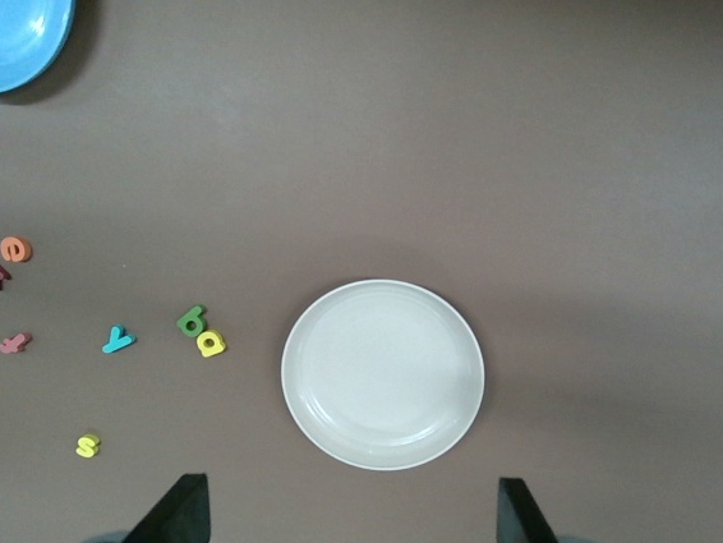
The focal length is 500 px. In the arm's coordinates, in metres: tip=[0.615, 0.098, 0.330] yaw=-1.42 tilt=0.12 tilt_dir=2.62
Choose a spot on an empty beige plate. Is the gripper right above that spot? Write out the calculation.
Empty beige plate: at (383, 376)
Going straight down, the gripper lands at: (400, 301)
Offset right in the image ~ -0.017 m
Offset up in the image ~ -0.078 m
Image right, in the arm's axes = (cos(yaw), sin(yaw)) = (cos(-1.42), sin(-1.42)) = (0.150, -0.989)
Image up, in the arm's axes = (-sin(yaw), cos(yaw)) = (0.989, 0.150)
Move = offset right * image right + offset up * image up = -0.017 * (0.150, -0.989) + (-0.078) * (0.989, 0.150) = (-0.080, 0.005) m
Target = tip + move = (0.615, 0.098) + (-0.080, 0.005) = (0.535, 0.103) m
Distance to move = sqrt((-0.080)**2 + 0.005**2) = 0.080 m
Lined up (within 0.02 m)? 0.080 >= 0.02, so no
